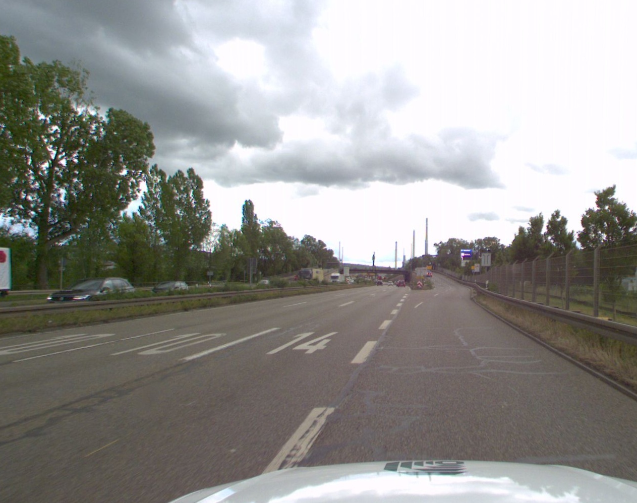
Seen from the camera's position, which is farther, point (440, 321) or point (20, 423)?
point (440, 321)

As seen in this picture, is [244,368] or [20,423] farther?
[244,368]

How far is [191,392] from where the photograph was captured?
6.85 metres

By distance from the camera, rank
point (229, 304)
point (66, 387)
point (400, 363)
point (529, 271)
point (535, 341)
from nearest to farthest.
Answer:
point (66, 387)
point (400, 363)
point (535, 341)
point (529, 271)
point (229, 304)

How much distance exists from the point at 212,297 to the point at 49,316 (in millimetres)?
12460

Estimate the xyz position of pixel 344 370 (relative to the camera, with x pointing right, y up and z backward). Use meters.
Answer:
(0.48, -1.89, -7.86)

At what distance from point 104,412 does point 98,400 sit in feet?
2.05

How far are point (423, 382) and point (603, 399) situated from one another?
2404 mm

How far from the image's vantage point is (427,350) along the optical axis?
31.4ft

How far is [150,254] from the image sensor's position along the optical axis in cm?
7412

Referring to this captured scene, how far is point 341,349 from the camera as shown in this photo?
403 inches

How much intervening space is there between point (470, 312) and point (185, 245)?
70092 mm

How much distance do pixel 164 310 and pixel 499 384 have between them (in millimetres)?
19600

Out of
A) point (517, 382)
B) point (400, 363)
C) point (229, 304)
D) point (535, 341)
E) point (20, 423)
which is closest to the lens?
point (20, 423)

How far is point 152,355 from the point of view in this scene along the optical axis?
10671 mm

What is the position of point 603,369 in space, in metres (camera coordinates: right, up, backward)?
(4.26, -1.73, -6.53)

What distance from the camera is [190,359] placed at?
974 cm

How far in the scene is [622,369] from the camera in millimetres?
6211

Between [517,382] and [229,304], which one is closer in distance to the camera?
[517,382]

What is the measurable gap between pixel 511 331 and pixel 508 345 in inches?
114

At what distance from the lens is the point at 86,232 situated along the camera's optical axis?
56.2m

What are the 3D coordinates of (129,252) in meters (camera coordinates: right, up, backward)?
(-24.93, -0.39, -74.85)

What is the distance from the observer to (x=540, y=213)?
32.4 m
